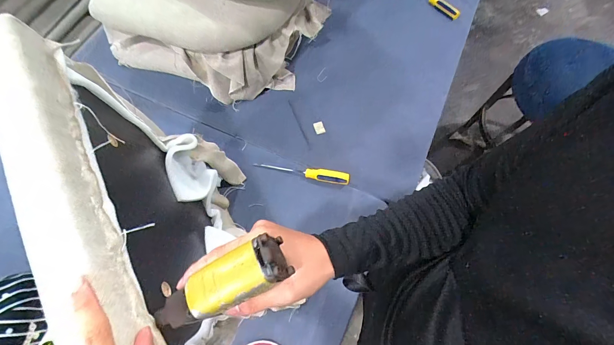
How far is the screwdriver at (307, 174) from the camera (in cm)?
75.5
